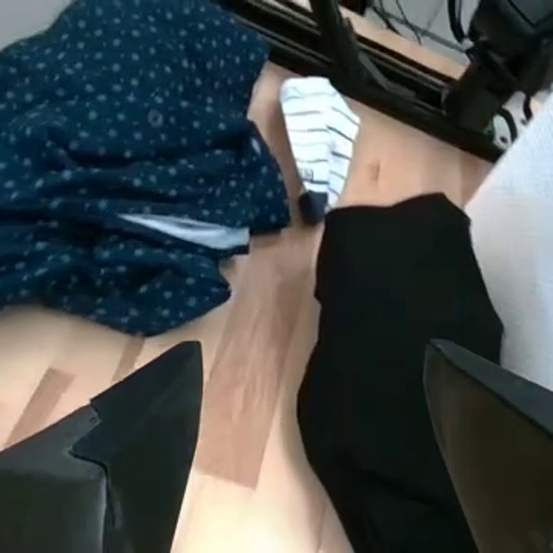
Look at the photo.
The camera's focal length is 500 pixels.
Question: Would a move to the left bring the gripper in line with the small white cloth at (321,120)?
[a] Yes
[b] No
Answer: b

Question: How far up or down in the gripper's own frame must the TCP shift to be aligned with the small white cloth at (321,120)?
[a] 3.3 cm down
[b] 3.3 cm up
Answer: b

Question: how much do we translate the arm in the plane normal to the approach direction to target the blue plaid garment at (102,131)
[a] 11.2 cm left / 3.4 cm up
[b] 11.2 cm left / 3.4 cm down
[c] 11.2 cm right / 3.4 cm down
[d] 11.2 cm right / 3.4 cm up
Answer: a

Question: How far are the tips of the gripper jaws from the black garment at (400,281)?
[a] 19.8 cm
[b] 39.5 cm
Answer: a

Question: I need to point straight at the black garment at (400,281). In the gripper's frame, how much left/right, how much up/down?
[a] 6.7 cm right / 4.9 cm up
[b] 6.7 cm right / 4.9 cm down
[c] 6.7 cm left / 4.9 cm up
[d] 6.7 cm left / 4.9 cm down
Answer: b

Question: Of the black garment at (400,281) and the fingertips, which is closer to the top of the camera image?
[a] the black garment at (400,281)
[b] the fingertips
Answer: a

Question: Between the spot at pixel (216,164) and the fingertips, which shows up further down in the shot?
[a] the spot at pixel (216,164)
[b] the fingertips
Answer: b

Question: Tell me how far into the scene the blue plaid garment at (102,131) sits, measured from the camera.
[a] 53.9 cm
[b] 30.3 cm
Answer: b

